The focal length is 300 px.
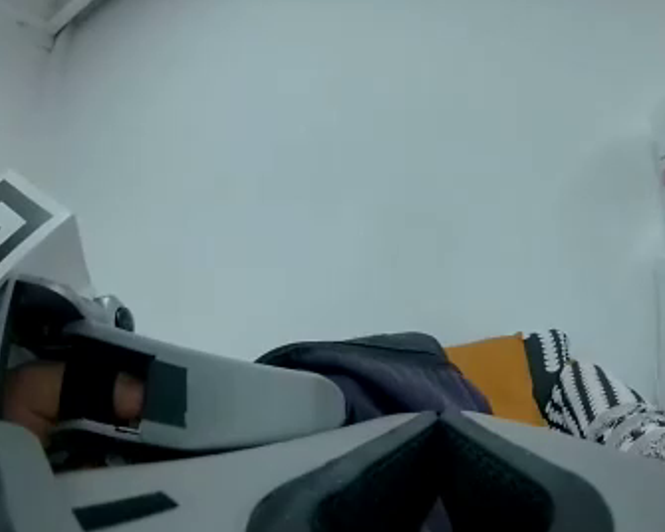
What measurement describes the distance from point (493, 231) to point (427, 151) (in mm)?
333

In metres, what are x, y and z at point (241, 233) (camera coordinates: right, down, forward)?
(-0.331, -0.116, 1.127)

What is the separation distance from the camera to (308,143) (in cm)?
102.0

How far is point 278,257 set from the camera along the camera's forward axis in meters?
1.080

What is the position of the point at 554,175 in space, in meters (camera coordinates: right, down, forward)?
(0.683, -0.301, 0.747)

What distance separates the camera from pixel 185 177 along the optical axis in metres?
1.207

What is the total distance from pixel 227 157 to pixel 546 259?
118.6 cm

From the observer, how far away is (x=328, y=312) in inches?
40.55

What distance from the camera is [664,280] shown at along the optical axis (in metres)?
0.568

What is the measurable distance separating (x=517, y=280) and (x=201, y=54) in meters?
1.543

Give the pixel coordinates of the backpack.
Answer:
[376, 364]

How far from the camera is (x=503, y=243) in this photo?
82.2cm

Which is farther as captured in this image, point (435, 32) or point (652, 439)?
point (435, 32)

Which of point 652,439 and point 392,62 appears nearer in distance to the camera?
point 652,439

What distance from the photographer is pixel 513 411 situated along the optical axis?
24.37 inches

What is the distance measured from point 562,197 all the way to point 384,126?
2.085 ft

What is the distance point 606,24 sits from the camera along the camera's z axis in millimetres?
614
